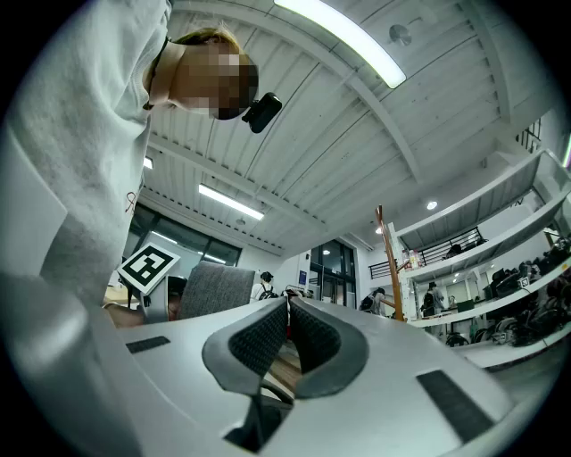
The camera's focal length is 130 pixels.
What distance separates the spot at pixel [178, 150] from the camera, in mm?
Looking through the camera, the spot at pixel [178, 150] is about 1655 mm away.
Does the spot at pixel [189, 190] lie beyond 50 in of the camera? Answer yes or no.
yes
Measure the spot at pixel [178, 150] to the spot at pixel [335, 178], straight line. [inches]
The segment joining the spot at pixel [178, 150] and the spot at pixel [335, 178] has a length of 100 in.
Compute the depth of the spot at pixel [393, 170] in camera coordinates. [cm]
Looking through the camera, the spot at pixel [393, 170] is about 156 cm away.
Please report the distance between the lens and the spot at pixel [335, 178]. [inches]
Along the camera's viewing axis, the spot at pixel [335, 178] is 75 in out.
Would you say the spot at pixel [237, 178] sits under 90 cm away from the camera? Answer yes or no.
no
